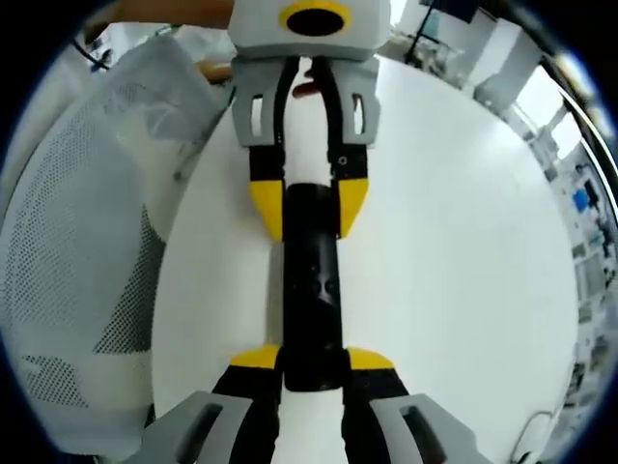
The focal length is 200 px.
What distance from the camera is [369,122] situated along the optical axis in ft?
0.36

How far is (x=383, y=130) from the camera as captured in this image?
0.787ft

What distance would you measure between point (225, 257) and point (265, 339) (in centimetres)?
7.4

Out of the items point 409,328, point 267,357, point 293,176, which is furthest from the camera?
point 293,176

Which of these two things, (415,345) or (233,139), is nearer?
(415,345)

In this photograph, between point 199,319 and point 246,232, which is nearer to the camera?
point 199,319

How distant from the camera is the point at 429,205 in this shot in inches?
7.94

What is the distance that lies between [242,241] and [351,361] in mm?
126

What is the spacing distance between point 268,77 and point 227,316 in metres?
0.17

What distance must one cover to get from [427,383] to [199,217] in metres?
0.27

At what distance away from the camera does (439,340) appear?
152 millimetres

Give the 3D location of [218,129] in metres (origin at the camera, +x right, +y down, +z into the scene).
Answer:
(-0.117, -0.152, 0.213)

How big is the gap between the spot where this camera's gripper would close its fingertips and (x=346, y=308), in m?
0.03

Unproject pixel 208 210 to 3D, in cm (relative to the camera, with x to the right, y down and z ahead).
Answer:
(-9.5, -3.4, 17.3)

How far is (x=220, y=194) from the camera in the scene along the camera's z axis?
17.9 centimetres

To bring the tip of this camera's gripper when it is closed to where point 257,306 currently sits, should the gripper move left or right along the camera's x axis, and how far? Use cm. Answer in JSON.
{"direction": "left", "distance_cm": 5.2}

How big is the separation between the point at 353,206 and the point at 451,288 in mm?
139

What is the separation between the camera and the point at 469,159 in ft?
0.83

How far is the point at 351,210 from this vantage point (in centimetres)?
13.8

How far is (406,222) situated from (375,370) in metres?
0.15

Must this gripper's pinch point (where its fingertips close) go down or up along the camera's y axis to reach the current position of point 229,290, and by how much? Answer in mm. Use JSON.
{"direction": "up", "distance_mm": 21}

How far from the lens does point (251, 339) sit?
141mm

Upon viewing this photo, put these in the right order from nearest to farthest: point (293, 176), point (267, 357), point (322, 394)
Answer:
point (267, 357)
point (322, 394)
point (293, 176)

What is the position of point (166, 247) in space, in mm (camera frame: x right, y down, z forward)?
(-133, 1, 156)

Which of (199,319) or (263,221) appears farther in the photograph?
(263,221)

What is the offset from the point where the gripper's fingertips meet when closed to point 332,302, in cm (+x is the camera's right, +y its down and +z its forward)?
(0.3, -2.1, -0.5)

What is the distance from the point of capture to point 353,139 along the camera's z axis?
0.379 feet
